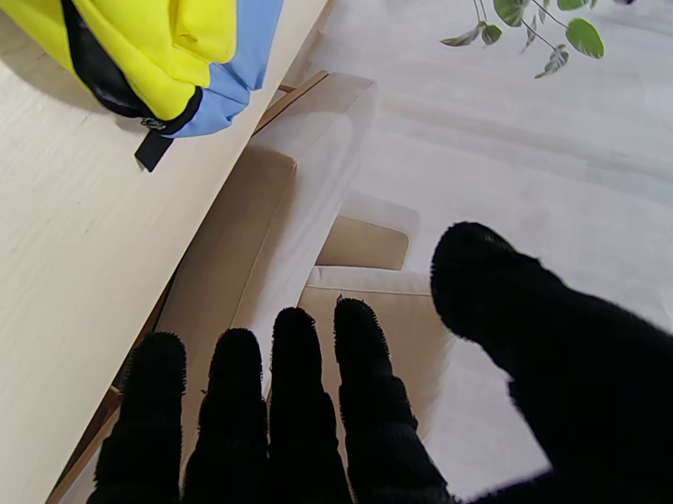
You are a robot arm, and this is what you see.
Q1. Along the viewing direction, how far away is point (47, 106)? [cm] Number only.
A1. 23.2

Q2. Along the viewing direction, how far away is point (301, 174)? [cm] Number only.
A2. 63.1

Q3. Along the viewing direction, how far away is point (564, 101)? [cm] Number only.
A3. 70.6

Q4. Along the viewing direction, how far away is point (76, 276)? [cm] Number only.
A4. 30.6

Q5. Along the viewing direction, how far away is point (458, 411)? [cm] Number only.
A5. 47.9

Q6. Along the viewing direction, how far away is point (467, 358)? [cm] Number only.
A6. 49.9

